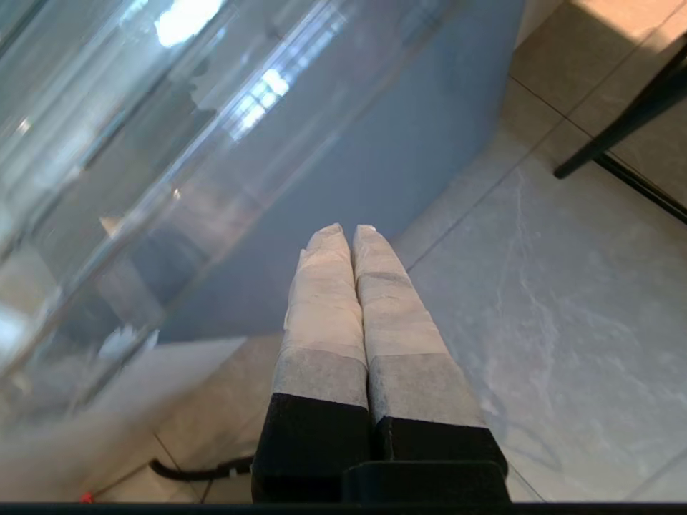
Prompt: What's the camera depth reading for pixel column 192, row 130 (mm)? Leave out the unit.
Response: 355

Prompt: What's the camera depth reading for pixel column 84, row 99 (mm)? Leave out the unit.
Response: 320

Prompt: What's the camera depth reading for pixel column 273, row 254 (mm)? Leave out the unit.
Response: 637

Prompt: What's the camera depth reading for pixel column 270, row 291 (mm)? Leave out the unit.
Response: 737

